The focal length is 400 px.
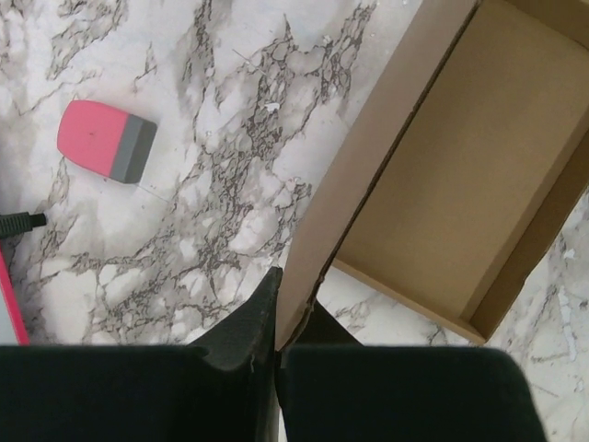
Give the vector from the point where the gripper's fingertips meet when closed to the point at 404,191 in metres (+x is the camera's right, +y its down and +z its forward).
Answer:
(0.075, -0.040, 0.112)

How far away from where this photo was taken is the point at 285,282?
12.6 centimetres

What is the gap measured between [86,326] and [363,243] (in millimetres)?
206

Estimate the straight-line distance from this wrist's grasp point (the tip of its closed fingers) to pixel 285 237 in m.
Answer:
0.124

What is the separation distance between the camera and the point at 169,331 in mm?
285

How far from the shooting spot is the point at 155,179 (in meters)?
0.274

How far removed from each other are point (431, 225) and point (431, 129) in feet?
0.206

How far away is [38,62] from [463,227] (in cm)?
30.6

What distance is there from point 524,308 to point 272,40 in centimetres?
24.7

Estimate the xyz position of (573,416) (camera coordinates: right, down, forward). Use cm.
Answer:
(19.9, 13.9, 27.3)

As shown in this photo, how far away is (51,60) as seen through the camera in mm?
271

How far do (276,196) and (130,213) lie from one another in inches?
4.02

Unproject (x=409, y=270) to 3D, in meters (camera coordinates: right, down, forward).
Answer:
(0.078, 0.033, 0.266)

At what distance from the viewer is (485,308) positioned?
259mm

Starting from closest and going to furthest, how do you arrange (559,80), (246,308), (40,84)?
(246,308)
(559,80)
(40,84)

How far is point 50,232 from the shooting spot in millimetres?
283

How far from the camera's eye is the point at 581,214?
25.8 cm

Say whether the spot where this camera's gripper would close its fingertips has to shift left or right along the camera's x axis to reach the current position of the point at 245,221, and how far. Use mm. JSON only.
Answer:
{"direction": "left", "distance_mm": 31}

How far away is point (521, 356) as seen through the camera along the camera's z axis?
10.66 inches

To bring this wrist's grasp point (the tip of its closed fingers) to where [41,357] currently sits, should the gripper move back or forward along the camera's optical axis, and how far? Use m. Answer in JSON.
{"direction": "back", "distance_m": 0.115}

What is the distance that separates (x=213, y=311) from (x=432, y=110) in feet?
0.660

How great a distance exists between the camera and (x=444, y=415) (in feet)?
0.098

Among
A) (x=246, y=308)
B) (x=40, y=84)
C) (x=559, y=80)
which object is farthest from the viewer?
(x=40, y=84)

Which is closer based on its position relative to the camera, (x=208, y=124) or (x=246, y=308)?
(x=246, y=308)

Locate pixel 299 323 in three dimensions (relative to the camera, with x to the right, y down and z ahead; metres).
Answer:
(0.001, 0.023, 0.091)
